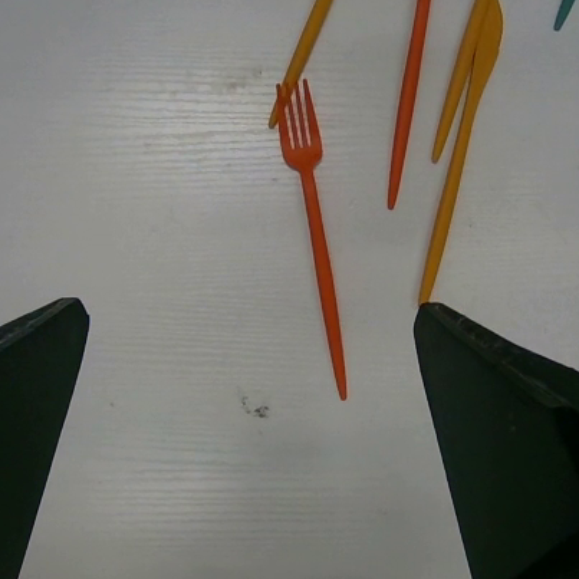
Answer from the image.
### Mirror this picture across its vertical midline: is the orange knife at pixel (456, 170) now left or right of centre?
Left.

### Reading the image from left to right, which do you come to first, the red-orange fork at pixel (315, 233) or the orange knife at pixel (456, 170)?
The red-orange fork.

